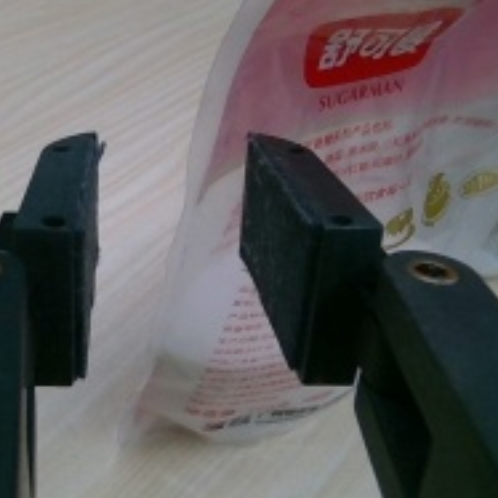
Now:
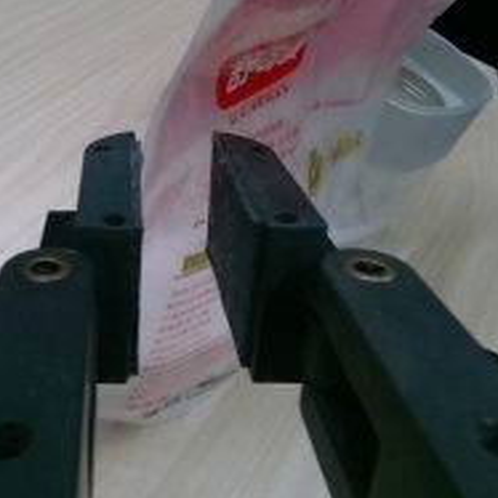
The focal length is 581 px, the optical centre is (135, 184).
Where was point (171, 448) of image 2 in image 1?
[319, 475]
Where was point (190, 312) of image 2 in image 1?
hidden
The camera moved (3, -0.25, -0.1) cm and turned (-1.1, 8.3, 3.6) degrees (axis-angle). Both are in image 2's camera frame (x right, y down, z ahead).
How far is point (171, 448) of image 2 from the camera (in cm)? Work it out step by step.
Same point in image 1: (319, 475)
Lens distortion: small
With the camera's turn undone = (319, 475) rotated by (1.1, -8.3, -3.6) degrees = (245, 442)
Shift in x = 245 - 171 = 74 px
Pixels from centre = 245 - 135 = 110 px
Depth = (focal length * move right - pixels from centre * move ahead) / shift = (581 * 3 - 110 * (-0.1)) / 74 = (1743 - (-11)) / 74 = 1754 / 74 = 23.7 cm
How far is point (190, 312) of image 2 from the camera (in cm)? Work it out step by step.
Same point in image 1: hidden, so can't triangulate
Estimated depth: about 16.3 cm
